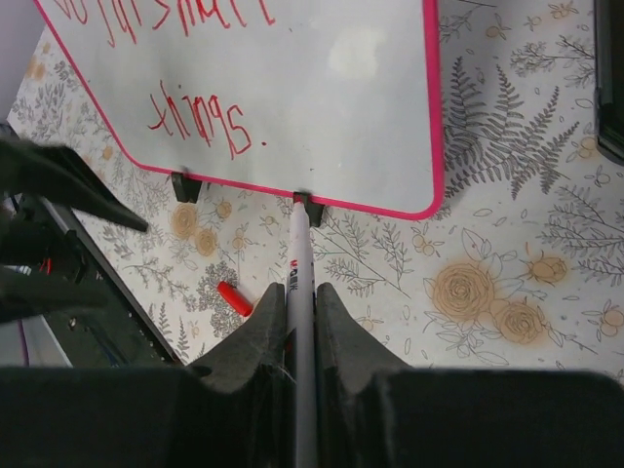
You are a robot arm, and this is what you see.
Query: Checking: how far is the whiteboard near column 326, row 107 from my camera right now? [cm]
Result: Approximately 26.9 cm.
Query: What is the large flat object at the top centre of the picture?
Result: A whiteboard
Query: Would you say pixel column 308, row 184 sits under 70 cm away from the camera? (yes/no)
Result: yes
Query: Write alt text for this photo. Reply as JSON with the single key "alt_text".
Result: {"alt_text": "A black gripper holds a white and red pen-like object near a pink-edged board with red handwriting, on a surface patterned with ferns and leaves."}
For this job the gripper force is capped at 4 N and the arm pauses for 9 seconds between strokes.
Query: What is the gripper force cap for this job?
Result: 4 N
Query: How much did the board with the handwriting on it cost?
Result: Can't tell from the photo
